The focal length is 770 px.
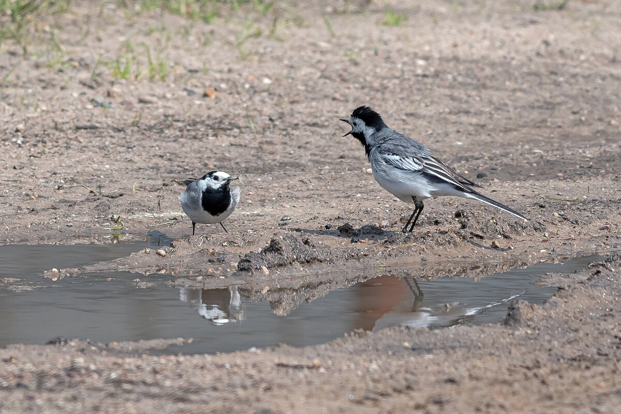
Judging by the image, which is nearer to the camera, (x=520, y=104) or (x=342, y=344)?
(x=342, y=344)

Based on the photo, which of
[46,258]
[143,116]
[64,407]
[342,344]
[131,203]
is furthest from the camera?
[143,116]

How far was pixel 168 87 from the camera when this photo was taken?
11008 mm

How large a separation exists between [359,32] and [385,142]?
647 cm

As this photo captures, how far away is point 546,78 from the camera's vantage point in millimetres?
12031

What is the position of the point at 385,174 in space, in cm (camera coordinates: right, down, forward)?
(65, -28, 662)

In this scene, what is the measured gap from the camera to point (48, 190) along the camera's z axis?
8148mm

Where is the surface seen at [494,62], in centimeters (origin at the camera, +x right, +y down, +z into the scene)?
(298, -235, 1243)

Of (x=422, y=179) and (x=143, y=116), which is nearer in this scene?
(x=422, y=179)

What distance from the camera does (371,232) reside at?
686 centimetres

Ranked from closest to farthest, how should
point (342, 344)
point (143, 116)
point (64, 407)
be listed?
point (64, 407)
point (342, 344)
point (143, 116)

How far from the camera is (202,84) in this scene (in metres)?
11.1

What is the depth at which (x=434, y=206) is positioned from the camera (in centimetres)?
783

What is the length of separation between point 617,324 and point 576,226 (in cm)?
281

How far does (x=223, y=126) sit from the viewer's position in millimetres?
10242

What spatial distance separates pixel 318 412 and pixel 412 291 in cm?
231

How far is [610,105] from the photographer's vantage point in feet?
37.3

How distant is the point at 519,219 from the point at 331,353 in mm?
3640

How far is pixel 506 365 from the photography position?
3783 mm

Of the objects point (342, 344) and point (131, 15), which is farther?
point (131, 15)

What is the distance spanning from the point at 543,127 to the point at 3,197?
7.06m

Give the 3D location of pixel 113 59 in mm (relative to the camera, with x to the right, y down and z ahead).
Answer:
(-2902, -2177, 11297)

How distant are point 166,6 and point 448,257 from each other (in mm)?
8409
